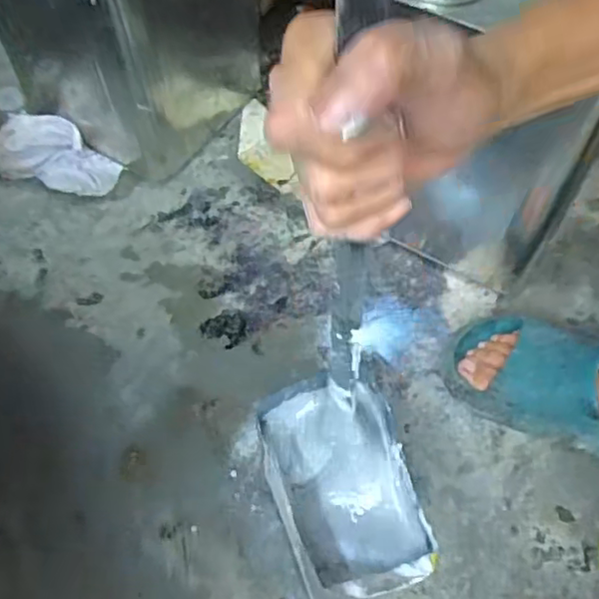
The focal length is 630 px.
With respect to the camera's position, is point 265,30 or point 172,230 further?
point 265,30

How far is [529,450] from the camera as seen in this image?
616 mm

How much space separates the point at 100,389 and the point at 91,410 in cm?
2.4

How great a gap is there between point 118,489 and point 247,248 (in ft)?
1.009

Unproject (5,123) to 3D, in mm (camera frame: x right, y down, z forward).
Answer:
(-355, -213, 766)

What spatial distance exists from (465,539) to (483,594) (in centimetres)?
4.8

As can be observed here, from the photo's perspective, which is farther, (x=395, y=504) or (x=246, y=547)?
(x=246, y=547)

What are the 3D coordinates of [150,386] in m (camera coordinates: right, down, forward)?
(-0.156, 0.091, 0.656)

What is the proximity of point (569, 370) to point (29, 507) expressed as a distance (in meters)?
0.512

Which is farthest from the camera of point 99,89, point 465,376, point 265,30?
point 265,30

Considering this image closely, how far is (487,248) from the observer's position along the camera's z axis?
2.336 ft

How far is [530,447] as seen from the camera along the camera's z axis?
0.617m

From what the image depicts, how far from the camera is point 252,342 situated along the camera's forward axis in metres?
0.680

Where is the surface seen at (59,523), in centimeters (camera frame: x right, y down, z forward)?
(-21.9, 20.4, 57.0)

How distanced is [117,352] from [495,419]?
0.401 m

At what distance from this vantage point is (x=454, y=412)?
0.638m

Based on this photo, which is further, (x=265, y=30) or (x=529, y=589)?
(x=265, y=30)

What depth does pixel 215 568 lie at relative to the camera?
569 millimetres

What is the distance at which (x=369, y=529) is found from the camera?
494 mm

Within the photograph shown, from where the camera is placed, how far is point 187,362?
667 mm

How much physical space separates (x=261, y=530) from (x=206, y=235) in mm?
350

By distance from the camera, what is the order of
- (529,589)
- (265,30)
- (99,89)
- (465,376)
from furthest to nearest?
(265,30) → (99,89) → (465,376) → (529,589)

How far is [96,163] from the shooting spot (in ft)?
2.636
